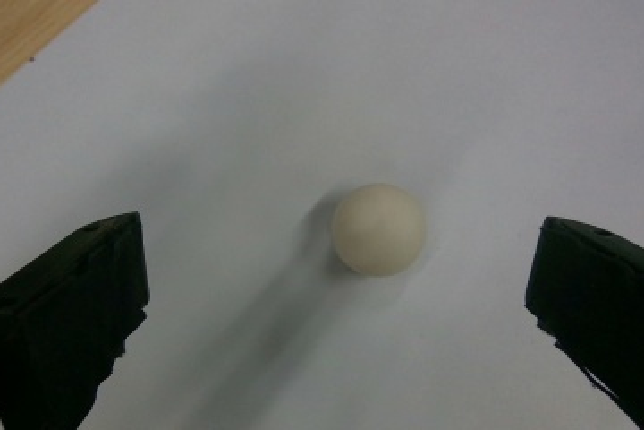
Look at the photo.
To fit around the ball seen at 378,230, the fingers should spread 4 centimetres.
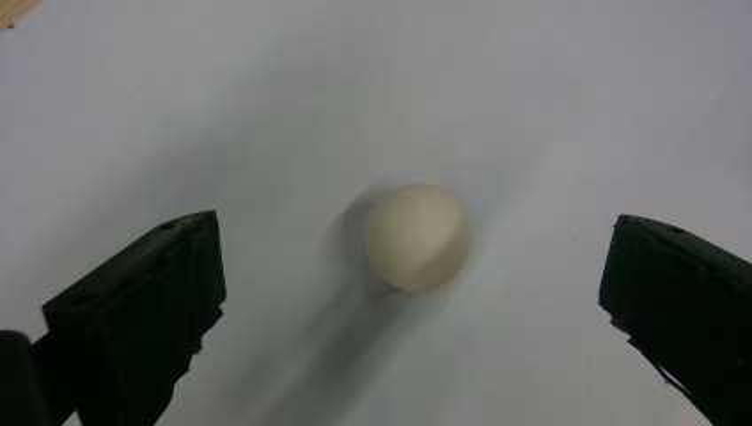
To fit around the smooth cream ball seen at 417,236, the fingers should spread 4 centimetres.
